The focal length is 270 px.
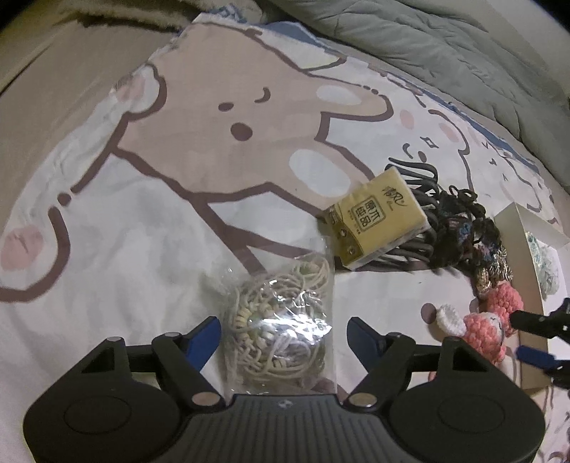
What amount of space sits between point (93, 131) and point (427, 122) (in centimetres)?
47.3

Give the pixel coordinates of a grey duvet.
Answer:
(445, 53)

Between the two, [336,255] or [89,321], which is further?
[336,255]

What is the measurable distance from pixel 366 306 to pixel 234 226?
127mm

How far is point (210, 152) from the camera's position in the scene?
0.234 metres

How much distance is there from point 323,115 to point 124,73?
302 mm

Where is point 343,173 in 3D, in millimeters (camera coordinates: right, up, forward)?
(61, 89, 261)

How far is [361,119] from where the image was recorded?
312 mm

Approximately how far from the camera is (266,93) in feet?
0.960

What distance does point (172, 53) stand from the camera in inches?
10.05

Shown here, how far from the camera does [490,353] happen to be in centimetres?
18.1

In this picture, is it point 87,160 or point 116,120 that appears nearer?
point 87,160

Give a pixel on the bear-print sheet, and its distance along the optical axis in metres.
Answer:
[143,221], 0.188 metres

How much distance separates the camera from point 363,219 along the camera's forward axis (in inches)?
7.84

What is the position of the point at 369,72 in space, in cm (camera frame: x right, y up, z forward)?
(14.9, 32.8, 36.1)

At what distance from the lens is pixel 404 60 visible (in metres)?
0.463

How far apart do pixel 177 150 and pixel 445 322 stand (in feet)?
0.984

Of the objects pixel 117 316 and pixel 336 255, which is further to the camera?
pixel 336 255

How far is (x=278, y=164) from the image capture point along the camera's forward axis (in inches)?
9.73

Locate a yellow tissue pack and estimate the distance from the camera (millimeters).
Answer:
(378, 221), 192 millimeters
